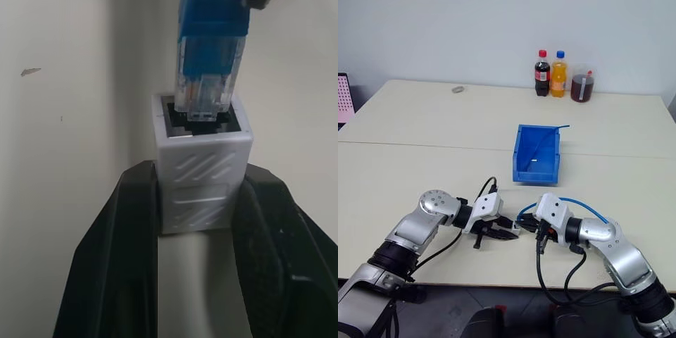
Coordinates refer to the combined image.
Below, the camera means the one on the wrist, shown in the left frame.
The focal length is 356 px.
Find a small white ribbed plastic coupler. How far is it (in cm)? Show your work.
Location: (201, 175)
Opposite edges: (156, 165), (247, 158)
Span in the image = √((247 - 156)² + (165 - 158)²) = 91 px
True span ≈ 2.0 cm
Depth = focal length × true span / span in the image = 356 × 2.0 / 91 = 7.8 cm
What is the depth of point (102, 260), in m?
0.06
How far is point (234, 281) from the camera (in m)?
0.09
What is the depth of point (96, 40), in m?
0.13
